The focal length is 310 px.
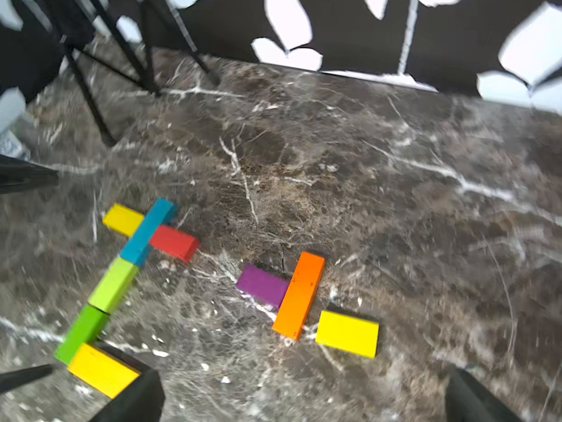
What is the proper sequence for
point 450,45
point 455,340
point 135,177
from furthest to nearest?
point 135,177, point 450,45, point 455,340

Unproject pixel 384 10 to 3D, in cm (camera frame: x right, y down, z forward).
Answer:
(14.6, -26.2, 42.6)

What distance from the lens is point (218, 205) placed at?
1.449 ft

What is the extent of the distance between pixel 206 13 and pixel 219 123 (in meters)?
0.217

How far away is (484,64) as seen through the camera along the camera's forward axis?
41.4 centimetres

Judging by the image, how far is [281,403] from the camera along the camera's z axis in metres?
0.309

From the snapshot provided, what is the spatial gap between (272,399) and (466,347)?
200mm

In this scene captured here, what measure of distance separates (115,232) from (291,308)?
28.7 centimetres

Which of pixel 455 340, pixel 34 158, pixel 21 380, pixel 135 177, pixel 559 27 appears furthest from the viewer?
pixel 34 158

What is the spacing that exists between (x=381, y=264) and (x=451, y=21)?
31.5cm

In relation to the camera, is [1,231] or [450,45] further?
[1,231]

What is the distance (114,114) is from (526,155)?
0.663 m

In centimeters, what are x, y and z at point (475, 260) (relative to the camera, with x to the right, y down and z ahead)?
(21.6, 5.1, 33.0)

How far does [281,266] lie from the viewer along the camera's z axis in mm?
377

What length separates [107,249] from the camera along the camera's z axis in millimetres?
446

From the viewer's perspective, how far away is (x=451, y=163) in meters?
0.393

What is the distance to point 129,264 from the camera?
0.409 meters

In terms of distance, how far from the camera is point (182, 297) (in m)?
0.387

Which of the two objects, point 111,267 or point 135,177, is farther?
point 135,177

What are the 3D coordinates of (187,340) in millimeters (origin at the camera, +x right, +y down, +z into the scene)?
(-106, 138, 361)

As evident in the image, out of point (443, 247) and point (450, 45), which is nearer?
point (443, 247)

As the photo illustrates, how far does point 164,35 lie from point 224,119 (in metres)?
0.273

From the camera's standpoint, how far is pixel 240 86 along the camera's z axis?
1.813ft
